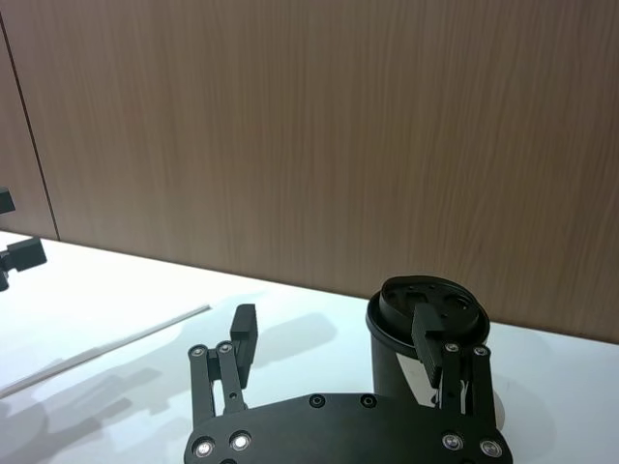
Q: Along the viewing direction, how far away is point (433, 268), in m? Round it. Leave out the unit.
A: 0.44
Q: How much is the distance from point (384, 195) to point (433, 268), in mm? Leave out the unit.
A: 103
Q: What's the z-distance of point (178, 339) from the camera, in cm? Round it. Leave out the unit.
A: 40
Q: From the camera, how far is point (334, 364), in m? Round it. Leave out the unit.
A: 0.37
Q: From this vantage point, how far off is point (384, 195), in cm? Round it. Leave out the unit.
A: 43
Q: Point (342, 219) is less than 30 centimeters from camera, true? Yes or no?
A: no
